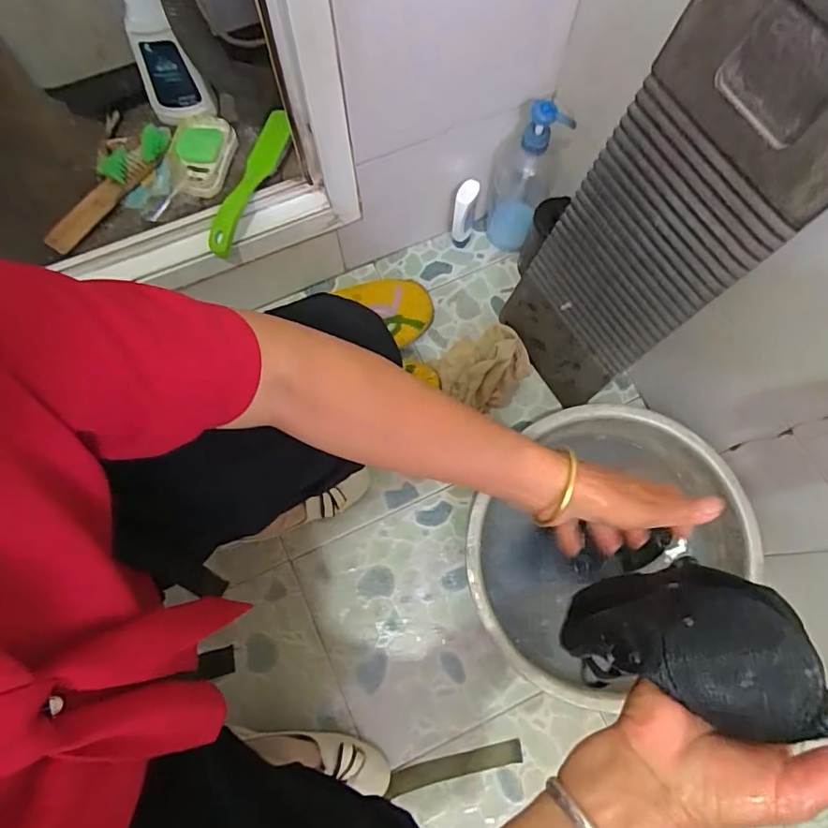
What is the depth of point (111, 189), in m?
0.741
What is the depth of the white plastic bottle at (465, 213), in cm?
84.1
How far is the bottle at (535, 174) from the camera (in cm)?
78.5
